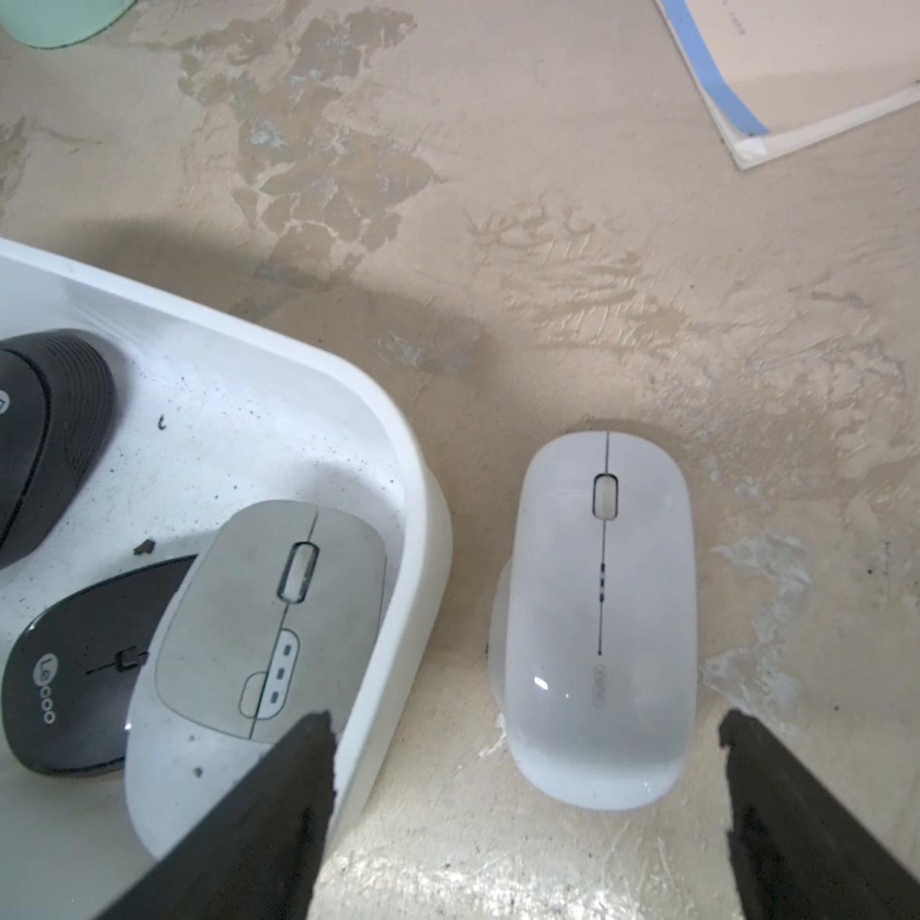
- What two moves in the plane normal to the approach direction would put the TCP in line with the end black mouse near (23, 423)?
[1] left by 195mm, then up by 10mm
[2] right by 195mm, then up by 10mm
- 1
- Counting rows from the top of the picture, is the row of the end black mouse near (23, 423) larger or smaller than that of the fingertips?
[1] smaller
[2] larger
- 1
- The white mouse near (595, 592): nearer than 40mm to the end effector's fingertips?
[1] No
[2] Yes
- 1
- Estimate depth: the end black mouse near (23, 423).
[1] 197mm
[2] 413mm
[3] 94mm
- 1
